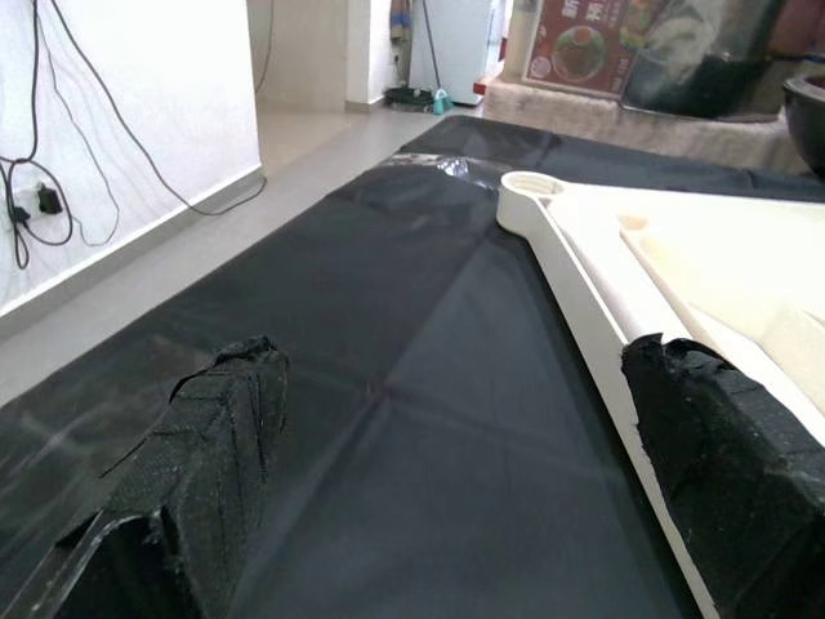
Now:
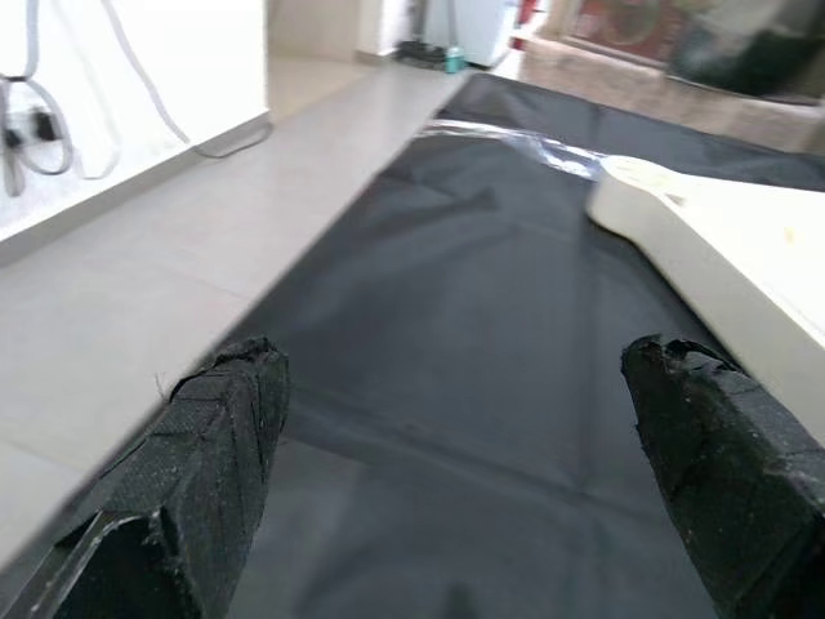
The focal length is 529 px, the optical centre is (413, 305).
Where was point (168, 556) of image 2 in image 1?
on the gripper
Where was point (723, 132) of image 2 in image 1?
[681, 154]
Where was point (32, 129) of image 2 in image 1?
[36, 205]
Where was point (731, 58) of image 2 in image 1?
[679, 86]
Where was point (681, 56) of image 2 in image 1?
[632, 87]
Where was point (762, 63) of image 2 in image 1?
[710, 88]
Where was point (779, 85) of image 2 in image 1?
[729, 107]
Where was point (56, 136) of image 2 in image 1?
[58, 209]
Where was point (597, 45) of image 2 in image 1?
[554, 84]
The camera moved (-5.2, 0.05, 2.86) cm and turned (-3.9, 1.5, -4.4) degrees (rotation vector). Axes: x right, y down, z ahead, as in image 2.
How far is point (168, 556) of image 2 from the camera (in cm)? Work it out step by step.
In image 1: it moves with the camera, so can't triangulate
Estimated depth ≈ 6.0 cm
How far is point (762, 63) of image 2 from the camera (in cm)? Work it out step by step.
In image 1: (710, 88)
Lens distortion: small
With the camera's turn undone = (710, 88) rotated by (3.9, -1.5, 4.4) degrees = (718, 72)
Shift in x = 718 − 762 = -44 px
Pixels from centre = 718 − 413 = 305 px
Depth = (focal length × move right − pixels from centre × move ahead) ÷ shift = (529 × (-5.2) − 305 × 2.86) ÷ (-44) = (-2750.8 − 872.3) ÷ (-44) = -3623.1 ÷ (-44) = 82.3 cm
